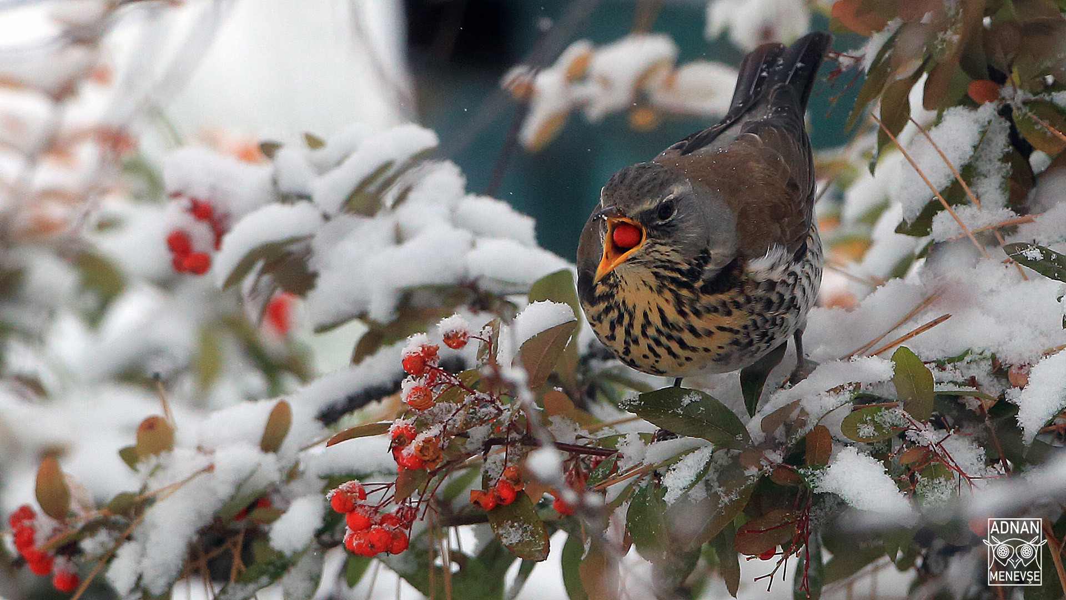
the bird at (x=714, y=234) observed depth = 18 in.
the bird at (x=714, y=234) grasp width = 4 in.
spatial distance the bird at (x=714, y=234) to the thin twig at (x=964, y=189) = 4 in.
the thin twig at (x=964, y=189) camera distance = 18 in.
